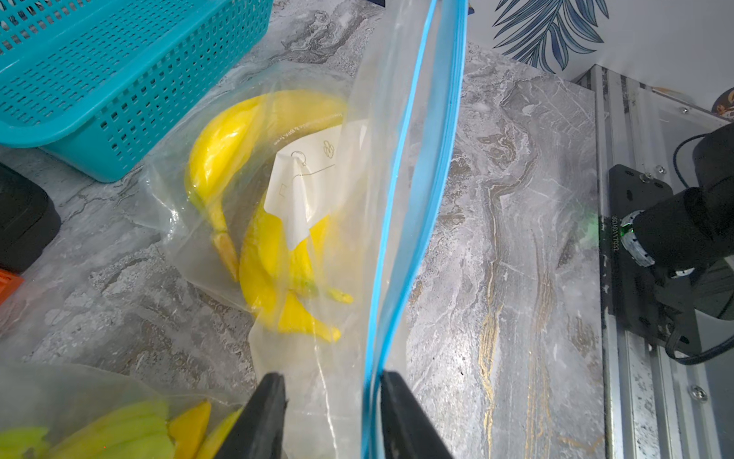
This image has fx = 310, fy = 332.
How far is the surface at <58, 314> from where the picture was taken in millimetres?
213 mm
The surface at <54, 379>: less than 370 mm from camera? Yes or no?
yes
Give me the direct distance from the surface at <17, 219> to the surface at <687, 30>. (in millimetres)
789 mm
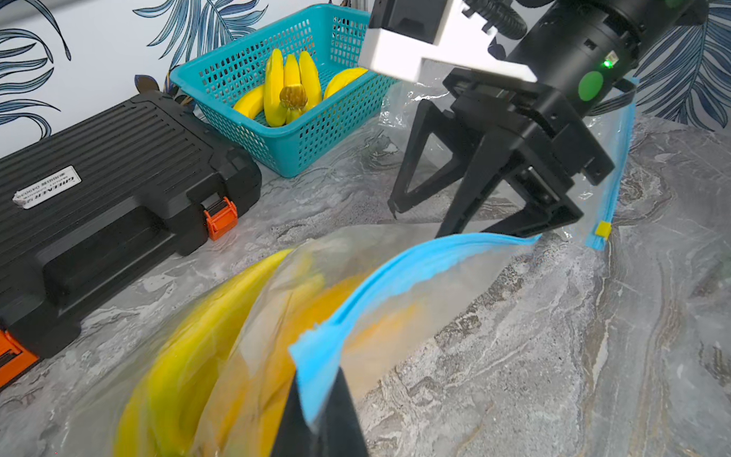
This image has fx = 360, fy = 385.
How far is the surface at <448, 220> from where the picture was taken in millimetres?
220 mm
The surface at <484, 348>: less than 600 mm from camera? Yes or no?
yes
Give me the direct distance from the surface at <484, 348> to the surface at <630, 1>. (in millimetres)
269 mm
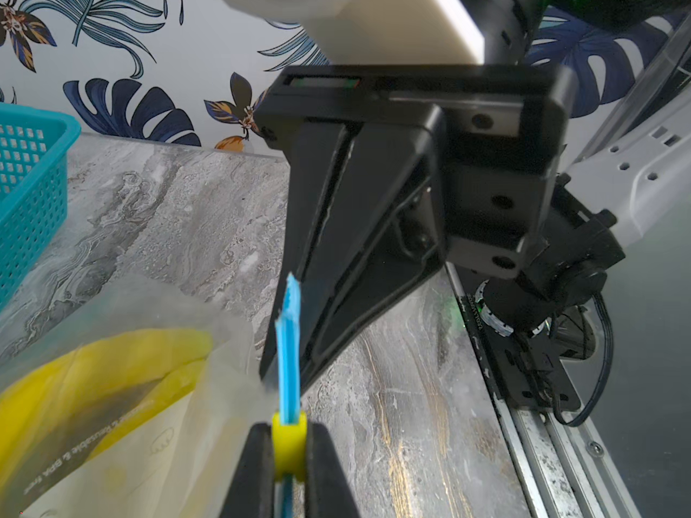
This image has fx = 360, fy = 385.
How far is the surface at <443, 466> from where the picture was taken in millimetres?
325 mm
The surface at <649, 334>: less than 300 mm from camera? Yes or no?
no
Give me the direct distance from the surface at <18, 287> to the surface at <649, 334>. (in millimetres)
689 mm
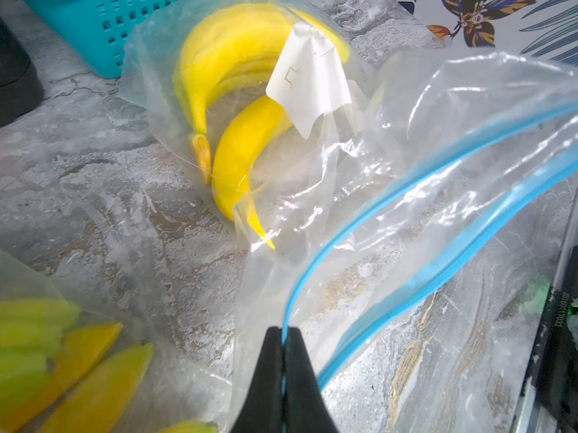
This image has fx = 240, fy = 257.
How far is the surface at <207, 46> from where the picture was taken in millimetres?
185 mm
The surface at <69, 60>: less than 92 mm from camera? Yes or no?
no
Give me the direct distance from the surface at <69, 60> to the surface at <523, 353>. (in millimetres)
519 mm
